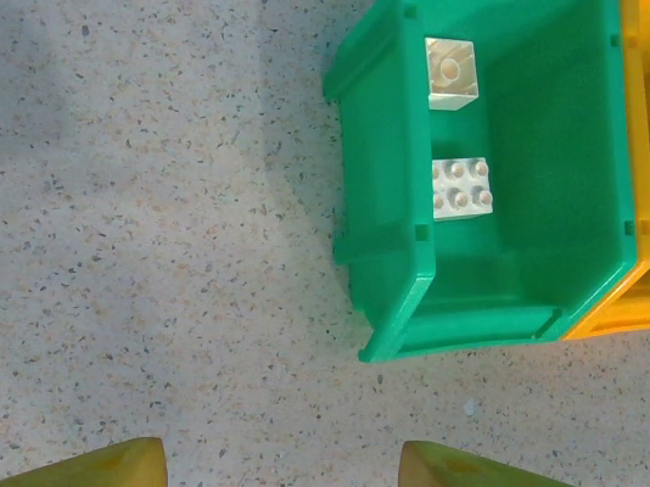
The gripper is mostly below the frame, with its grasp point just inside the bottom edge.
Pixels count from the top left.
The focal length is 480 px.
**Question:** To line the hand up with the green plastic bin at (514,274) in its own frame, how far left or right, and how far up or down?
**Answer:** 13.7 cm right and 4.5 cm down

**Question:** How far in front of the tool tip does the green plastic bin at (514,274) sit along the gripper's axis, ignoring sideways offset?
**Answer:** 18.8 cm

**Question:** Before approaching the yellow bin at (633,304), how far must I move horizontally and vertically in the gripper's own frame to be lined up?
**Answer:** 19.8 cm right and 5.4 cm down

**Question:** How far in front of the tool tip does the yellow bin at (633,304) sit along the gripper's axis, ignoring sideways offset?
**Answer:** 16.9 cm

